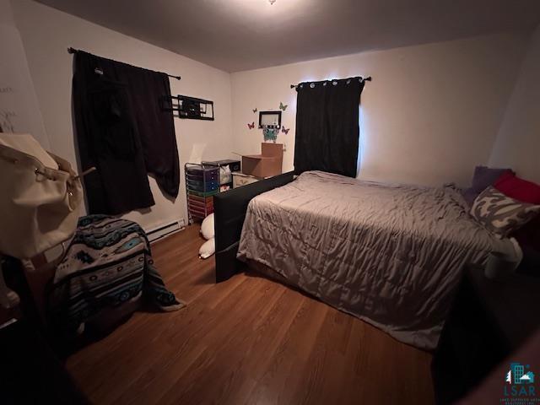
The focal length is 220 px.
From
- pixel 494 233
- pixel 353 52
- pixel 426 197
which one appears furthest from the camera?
pixel 353 52

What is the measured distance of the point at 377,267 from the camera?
1.44 metres

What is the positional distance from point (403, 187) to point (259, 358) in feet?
7.04

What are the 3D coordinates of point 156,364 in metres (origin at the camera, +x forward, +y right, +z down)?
(1.22, -0.64, 0.92)

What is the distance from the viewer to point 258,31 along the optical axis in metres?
1.97

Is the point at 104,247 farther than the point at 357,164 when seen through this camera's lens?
No

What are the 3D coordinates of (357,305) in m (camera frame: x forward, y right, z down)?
(1.55, 0.63, 0.74)

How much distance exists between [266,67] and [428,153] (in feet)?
7.74

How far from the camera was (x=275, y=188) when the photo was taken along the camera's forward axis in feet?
7.45

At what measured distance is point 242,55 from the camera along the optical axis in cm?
259

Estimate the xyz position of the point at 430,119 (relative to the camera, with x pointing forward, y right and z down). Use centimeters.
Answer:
(231, 172, -89)

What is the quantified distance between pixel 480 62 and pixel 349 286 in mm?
2410

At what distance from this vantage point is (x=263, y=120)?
3.28 meters

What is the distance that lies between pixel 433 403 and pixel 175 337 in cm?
145

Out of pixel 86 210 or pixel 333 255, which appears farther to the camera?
pixel 86 210

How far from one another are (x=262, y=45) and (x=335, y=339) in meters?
2.76

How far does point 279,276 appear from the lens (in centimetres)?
189

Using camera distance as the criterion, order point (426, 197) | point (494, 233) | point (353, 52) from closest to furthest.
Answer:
point (494, 233) → point (426, 197) → point (353, 52)

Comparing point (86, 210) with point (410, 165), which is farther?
point (410, 165)

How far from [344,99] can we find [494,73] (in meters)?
1.33

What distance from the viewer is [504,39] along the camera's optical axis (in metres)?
1.91

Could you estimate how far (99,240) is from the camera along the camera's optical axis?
1374mm

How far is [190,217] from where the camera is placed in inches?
120
